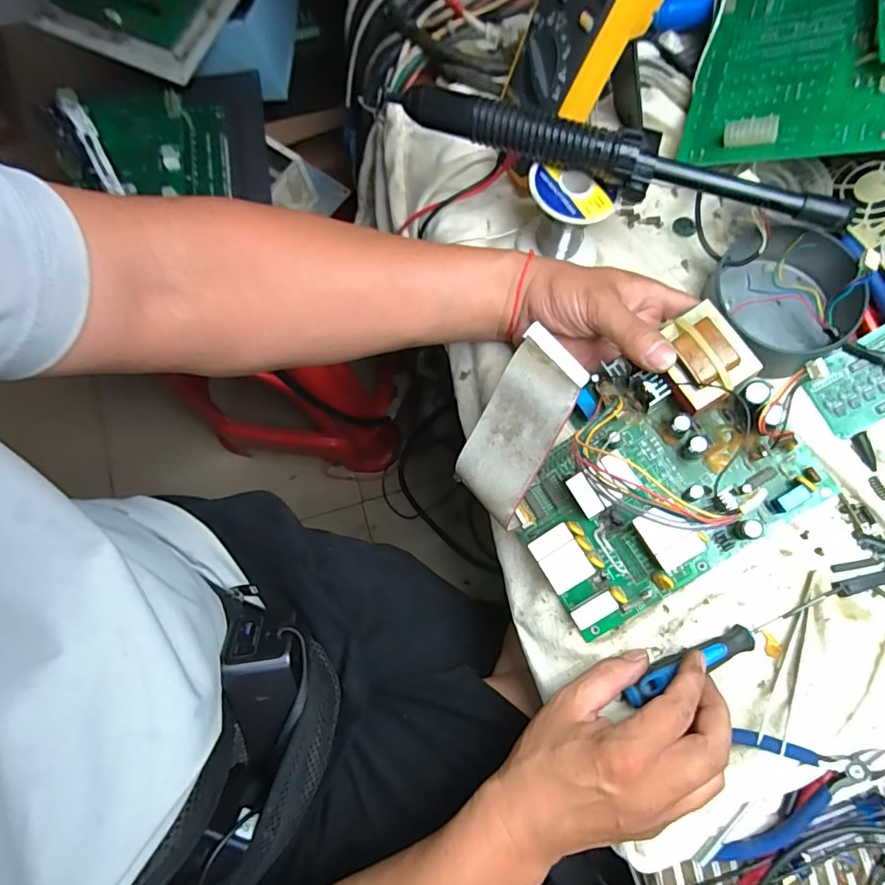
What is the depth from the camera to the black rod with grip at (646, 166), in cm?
33.1
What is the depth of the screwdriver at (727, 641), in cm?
33.0
